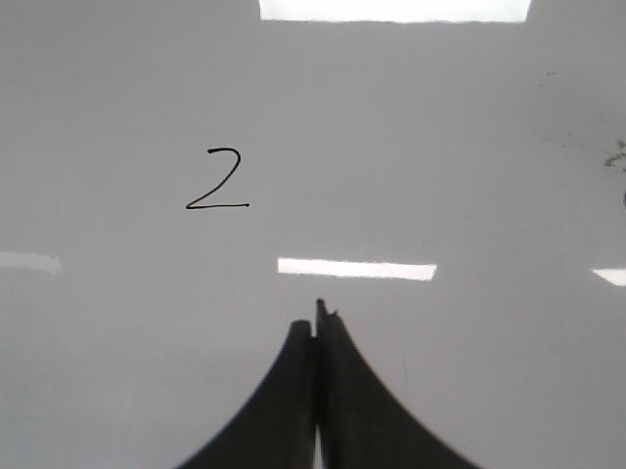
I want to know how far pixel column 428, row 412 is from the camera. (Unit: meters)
0.352 m
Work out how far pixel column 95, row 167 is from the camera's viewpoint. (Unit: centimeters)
39.1 cm
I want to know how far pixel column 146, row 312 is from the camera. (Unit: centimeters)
36.8 cm
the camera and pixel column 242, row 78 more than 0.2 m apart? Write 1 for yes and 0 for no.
1
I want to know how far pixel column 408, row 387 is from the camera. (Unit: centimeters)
35.5 cm
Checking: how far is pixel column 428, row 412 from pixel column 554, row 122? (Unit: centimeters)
24.6 cm
